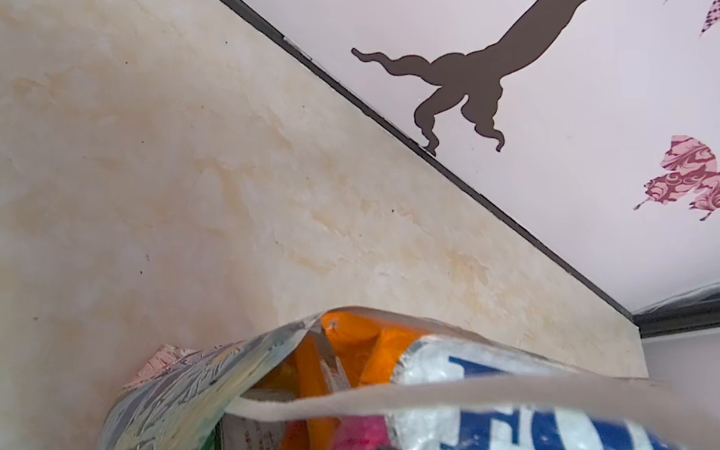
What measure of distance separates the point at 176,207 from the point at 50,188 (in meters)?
0.100

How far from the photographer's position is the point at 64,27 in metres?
0.360

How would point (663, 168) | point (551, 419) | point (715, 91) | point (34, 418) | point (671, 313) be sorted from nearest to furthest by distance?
point (551, 419) < point (34, 418) < point (715, 91) < point (663, 168) < point (671, 313)

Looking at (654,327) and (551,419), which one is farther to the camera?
(654,327)

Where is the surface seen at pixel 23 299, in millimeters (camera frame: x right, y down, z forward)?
(-212, 45, 287)

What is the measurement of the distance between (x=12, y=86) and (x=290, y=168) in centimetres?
26.0

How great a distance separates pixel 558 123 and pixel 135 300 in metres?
0.565

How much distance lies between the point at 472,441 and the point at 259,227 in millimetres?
349

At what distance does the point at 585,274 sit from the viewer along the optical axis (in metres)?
0.981

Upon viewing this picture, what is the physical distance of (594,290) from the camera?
97.7 cm

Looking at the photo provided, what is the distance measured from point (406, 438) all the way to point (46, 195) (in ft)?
0.997

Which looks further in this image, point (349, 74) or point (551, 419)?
point (349, 74)

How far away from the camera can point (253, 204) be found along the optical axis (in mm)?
454

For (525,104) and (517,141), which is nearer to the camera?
(525,104)

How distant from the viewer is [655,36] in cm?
60.8

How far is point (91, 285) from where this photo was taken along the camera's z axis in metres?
0.324

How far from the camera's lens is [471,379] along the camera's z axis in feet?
0.422

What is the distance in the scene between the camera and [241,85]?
48.8 centimetres

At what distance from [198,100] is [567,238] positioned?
658 mm

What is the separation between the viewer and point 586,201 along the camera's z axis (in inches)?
32.71

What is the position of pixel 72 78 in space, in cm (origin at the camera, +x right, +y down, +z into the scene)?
(-22.3, -10.7, 35.4)

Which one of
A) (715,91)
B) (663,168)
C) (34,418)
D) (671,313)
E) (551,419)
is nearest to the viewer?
(551,419)

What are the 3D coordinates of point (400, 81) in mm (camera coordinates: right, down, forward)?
(44, -167, 649)
